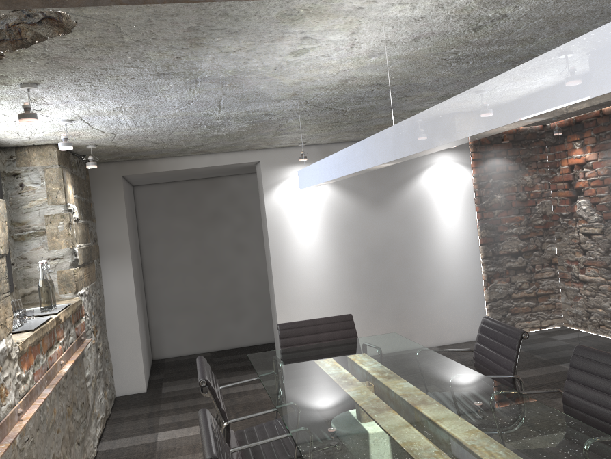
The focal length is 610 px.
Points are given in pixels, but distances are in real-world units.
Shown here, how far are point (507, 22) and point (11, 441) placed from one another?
244cm

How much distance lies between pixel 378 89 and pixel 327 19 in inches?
55.4

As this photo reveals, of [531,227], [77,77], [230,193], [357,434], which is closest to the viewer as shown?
[357,434]

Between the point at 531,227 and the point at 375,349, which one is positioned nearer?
the point at 375,349

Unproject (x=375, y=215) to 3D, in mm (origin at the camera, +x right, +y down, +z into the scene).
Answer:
(699, -143, 6060)

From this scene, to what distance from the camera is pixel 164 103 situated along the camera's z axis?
3.24 m

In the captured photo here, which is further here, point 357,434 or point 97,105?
point 97,105

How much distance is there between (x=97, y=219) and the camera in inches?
217

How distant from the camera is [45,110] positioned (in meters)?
3.08

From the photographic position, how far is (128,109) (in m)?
3.27

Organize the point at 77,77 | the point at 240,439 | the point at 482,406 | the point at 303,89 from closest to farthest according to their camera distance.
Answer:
1. the point at 482,406
2. the point at 77,77
3. the point at 240,439
4. the point at 303,89

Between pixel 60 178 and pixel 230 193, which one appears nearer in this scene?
pixel 60 178

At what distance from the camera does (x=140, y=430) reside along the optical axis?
453 centimetres

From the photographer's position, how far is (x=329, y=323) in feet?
12.2

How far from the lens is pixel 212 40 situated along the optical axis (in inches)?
87.2

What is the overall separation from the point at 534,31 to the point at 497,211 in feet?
11.3

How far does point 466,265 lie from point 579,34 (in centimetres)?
377

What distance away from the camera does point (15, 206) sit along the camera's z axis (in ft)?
13.4

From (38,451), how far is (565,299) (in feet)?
13.2

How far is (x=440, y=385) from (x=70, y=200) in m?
2.98

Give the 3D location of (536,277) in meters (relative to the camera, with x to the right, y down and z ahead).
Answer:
(2.02, 0.42, 5.34)

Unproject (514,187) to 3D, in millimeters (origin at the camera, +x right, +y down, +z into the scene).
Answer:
(1894, -384, 5527)

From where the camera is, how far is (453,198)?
623 cm
